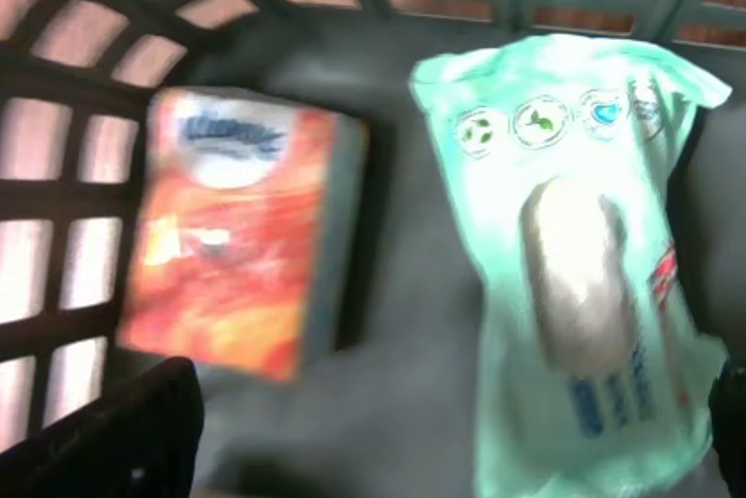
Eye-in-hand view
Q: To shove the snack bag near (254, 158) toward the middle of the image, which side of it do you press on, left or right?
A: left
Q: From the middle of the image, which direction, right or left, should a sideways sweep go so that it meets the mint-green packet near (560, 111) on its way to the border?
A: right
